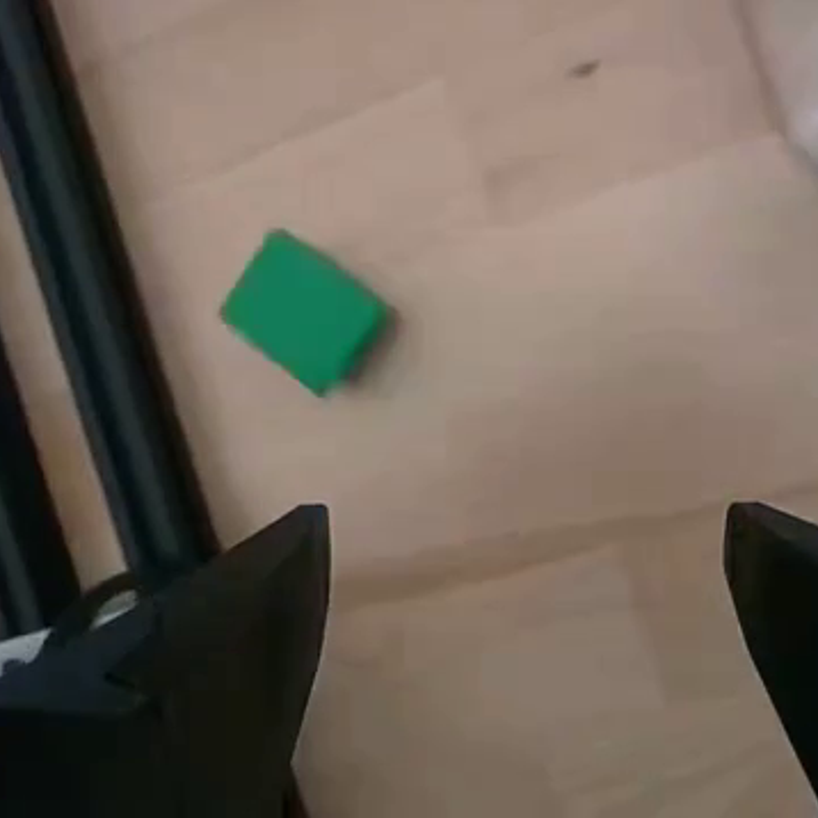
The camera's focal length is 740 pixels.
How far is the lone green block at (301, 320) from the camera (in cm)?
21.1
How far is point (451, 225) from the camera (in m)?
0.21
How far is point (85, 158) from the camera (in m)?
0.23
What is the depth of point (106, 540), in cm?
24.2
